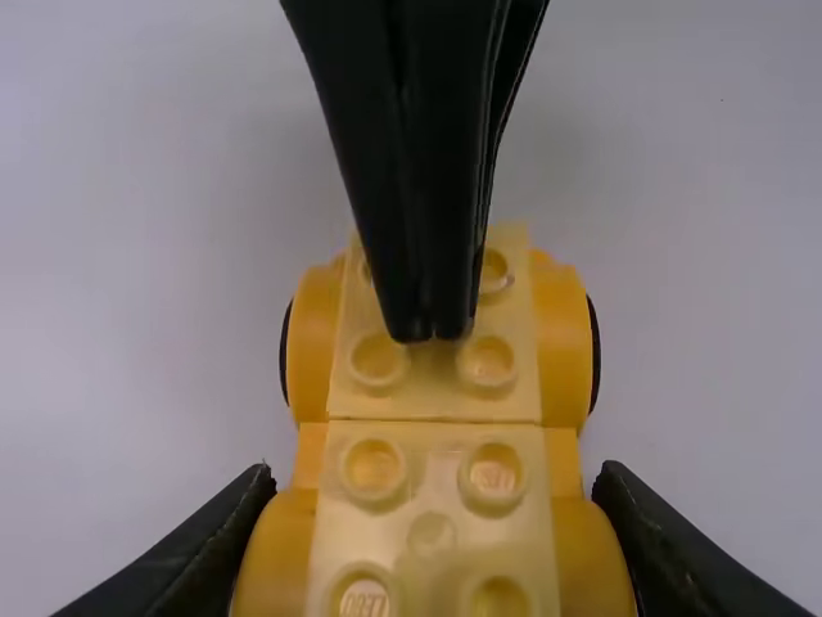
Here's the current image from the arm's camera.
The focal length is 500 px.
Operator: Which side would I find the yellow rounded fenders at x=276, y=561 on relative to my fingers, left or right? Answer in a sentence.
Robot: To line up with the yellow rounded fenders at x=276, y=561, the gripper must shift left.
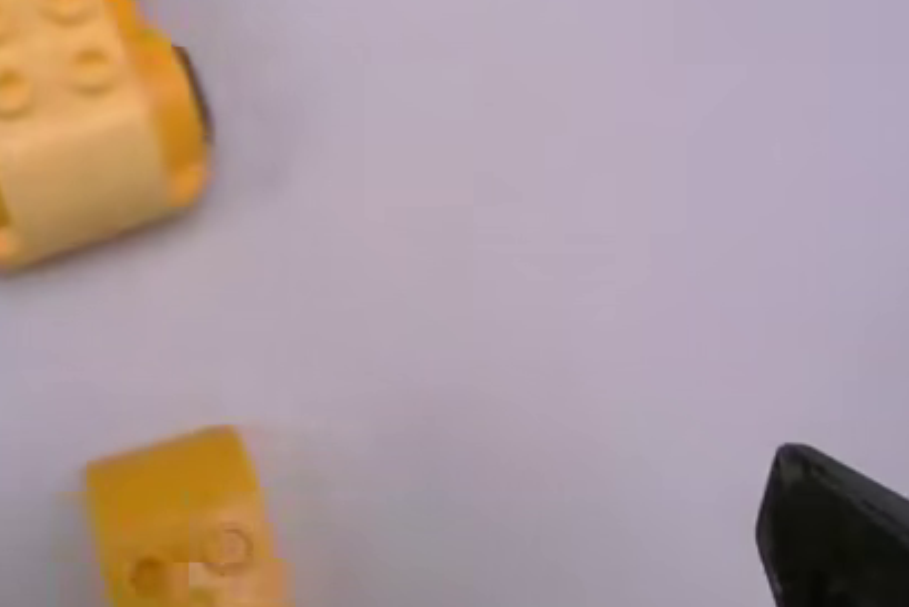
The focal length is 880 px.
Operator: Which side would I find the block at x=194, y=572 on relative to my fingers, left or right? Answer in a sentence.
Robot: To line up with the block at x=194, y=572, the gripper must shift left.
